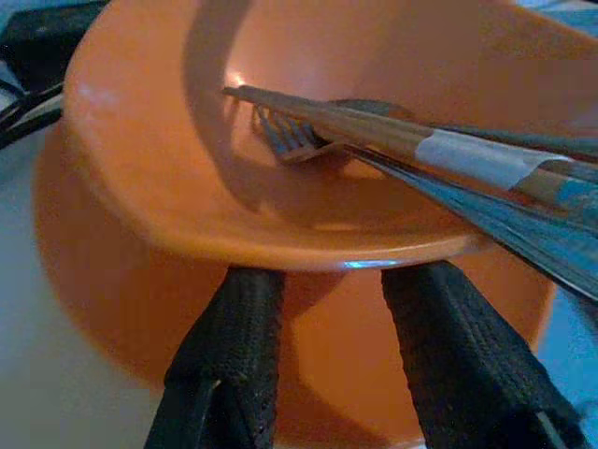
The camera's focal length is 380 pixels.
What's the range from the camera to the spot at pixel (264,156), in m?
0.162
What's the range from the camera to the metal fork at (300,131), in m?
0.154
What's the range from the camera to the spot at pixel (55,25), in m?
0.228
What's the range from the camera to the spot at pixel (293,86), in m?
0.175
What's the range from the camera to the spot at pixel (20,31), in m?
0.225
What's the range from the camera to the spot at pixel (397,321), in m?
0.080
